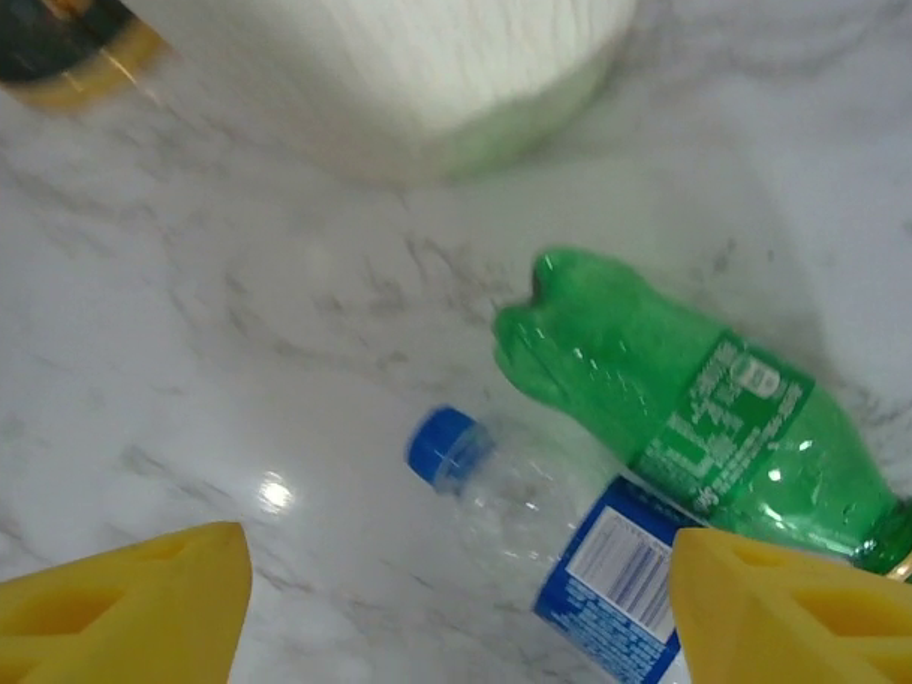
Q1. Looking through the camera, which side of the green bottle at [734, 433] does the blue cap at [432, 451] sit on, right or left?
A1. Left

Q2. Would turning the camera to the right make the green bottle at [734, 433] drift toward the edge of the frame?
A2. No

